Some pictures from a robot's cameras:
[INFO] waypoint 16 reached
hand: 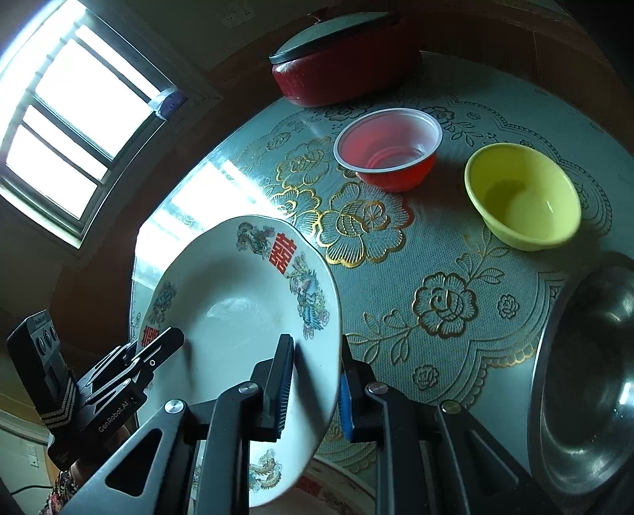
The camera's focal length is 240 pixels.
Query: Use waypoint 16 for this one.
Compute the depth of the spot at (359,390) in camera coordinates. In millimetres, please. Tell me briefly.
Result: Depth: 77mm.
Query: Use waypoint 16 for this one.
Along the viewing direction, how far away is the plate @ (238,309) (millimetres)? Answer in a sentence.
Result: The plate @ (238,309) sits about 168mm away.
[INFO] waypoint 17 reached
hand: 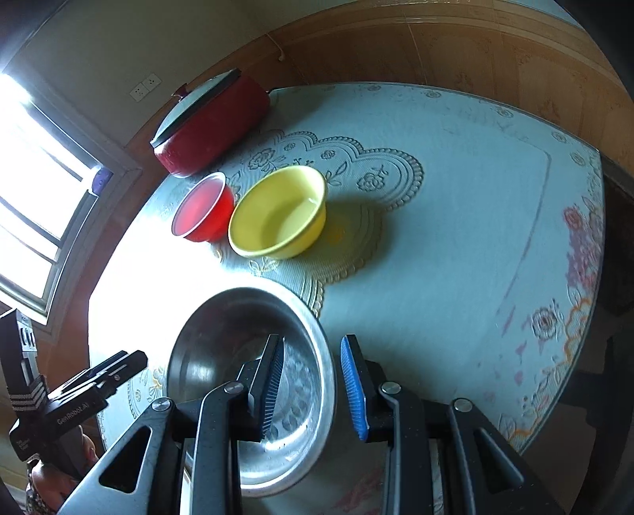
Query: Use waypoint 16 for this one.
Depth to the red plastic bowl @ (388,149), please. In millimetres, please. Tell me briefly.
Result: 253mm from the camera.
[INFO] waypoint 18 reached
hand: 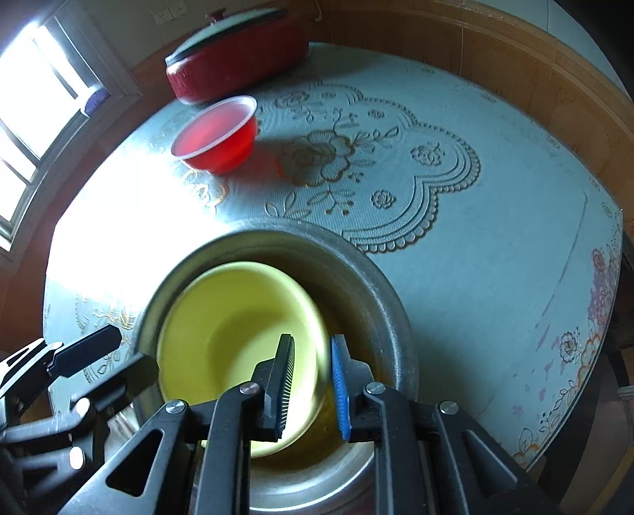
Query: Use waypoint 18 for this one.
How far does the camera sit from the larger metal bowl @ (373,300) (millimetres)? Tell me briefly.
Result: 109mm, roughly.
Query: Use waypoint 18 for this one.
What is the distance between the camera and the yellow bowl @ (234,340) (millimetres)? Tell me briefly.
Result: Looks like 159mm.
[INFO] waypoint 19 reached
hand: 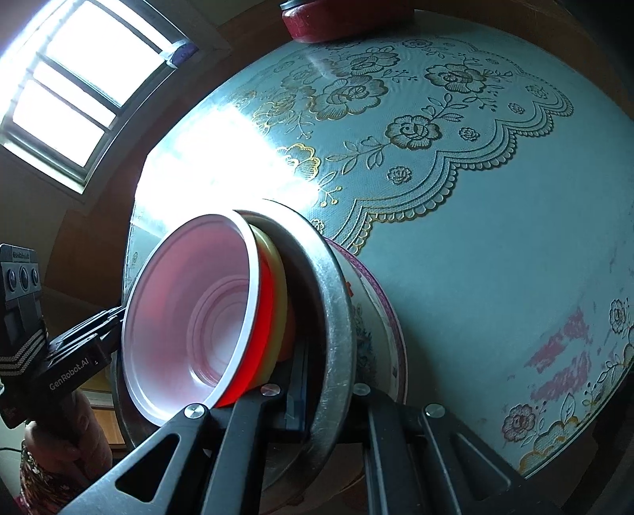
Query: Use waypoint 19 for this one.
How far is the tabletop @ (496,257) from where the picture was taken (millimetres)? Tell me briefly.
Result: 132mm.
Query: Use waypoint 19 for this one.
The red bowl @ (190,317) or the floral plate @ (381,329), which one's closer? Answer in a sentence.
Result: It looks like the floral plate is nearer.
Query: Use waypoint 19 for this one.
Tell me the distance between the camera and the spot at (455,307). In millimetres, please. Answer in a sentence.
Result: It's 136mm away.
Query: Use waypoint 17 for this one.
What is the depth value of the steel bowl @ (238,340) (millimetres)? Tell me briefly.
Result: Close to 219mm.
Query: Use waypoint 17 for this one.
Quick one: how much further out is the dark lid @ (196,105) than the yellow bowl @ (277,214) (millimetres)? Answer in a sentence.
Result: That's about 82mm.
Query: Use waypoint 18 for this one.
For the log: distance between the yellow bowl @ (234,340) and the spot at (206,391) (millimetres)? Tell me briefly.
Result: Just about 44mm.
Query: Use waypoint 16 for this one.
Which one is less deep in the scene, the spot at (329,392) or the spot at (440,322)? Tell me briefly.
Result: Looks like the spot at (329,392).
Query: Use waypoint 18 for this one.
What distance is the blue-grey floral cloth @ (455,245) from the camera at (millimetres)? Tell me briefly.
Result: 163mm.
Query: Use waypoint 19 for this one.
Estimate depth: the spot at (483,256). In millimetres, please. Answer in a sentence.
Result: It's roughly 136mm from the lens.
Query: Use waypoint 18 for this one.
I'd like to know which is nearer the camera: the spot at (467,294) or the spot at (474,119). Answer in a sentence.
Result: The spot at (467,294) is nearer.
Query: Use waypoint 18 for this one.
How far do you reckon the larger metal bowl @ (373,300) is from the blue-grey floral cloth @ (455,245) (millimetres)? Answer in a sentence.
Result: I get 104mm.
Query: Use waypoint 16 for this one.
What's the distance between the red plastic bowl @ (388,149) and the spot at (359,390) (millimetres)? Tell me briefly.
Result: About 269mm apart.
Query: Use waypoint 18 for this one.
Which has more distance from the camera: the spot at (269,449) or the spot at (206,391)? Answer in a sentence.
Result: The more distant is the spot at (206,391).
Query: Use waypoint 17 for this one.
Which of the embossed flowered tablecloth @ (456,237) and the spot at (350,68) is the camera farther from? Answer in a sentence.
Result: The spot at (350,68) is further.
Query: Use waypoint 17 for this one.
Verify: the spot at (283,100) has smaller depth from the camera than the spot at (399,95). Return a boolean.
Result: False
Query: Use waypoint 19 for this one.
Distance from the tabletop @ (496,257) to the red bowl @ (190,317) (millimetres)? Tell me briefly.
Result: approx 213mm
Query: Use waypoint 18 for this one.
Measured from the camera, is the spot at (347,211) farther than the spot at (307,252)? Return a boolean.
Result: True
